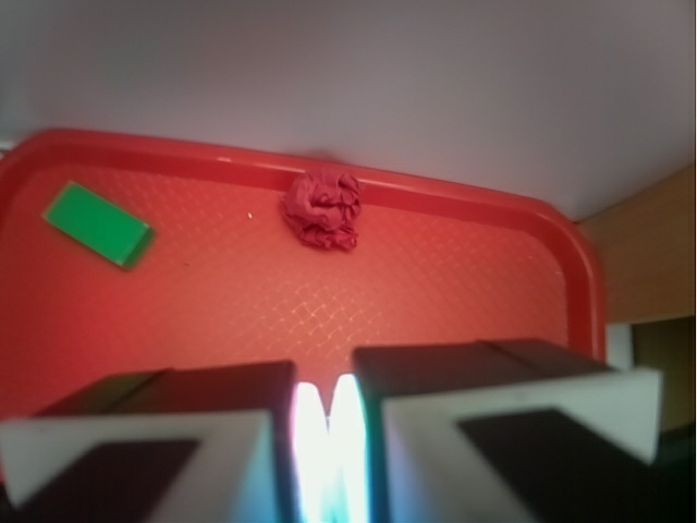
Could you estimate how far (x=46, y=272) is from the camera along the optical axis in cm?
19.8

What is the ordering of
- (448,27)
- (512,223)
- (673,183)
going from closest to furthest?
1. (448,27)
2. (673,183)
3. (512,223)

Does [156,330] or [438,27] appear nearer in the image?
[438,27]

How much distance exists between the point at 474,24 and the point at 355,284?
0.466 feet

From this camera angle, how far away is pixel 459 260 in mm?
231

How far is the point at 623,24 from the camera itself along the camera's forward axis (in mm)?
120

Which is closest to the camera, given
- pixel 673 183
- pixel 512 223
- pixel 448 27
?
pixel 448 27

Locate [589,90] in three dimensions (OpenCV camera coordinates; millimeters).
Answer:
(117, -79, 151)

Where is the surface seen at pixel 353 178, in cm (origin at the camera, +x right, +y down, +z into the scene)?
(1.3, -5.3, 21.5)

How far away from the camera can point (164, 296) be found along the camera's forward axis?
0.668 ft

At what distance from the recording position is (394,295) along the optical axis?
22.0cm

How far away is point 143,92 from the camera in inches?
7.21

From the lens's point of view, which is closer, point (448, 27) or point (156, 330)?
point (448, 27)

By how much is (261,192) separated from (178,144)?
0.186 feet

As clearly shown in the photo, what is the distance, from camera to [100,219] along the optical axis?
0.20 metres

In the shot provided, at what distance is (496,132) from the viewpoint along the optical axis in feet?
0.60

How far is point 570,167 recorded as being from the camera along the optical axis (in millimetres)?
197

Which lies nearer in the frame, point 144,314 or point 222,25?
point 222,25

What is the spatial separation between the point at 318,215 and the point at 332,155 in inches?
1.57

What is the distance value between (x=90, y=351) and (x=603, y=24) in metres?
0.28

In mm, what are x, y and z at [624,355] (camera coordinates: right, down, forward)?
(204, 62, 234)

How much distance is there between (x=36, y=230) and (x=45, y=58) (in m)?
0.10

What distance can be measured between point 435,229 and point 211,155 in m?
0.15
